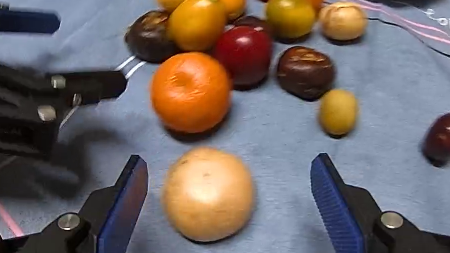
Question: Is a leftward move in the image the correct choice for getting from the small yellow fruit at pixel (337, 110) to the big orange at pixel (191, 92)?
Answer: yes

Question: In which direction, left or right, would the small yellow fruit at pixel (337, 110) travel across the frame if it were taken away from the middle?
Answer: right

Question: Reading the photo row by row from the bottom, which of the small yellow fruit at pixel (337, 110) or the tan round fruit at pixel (207, 195) would you reach first?
Answer: the tan round fruit

